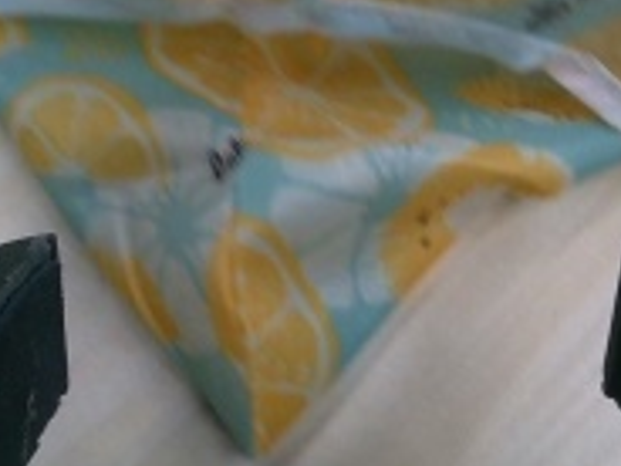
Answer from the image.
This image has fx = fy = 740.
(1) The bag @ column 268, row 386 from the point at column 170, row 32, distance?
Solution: 6.2 centimetres.
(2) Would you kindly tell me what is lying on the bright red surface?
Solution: The surface is pale, not red.
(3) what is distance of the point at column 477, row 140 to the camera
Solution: 13.0 centimetres.
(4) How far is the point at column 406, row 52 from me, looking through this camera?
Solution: 13.2 centimetres.
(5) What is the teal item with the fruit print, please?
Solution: A fabric-like item, possibly a bag
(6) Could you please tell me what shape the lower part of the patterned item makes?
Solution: A downward-pointing triangle
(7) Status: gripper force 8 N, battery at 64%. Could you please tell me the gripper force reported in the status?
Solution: The reported gripper force is 8 N.
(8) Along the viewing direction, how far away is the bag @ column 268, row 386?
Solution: 11.4 centimetres.
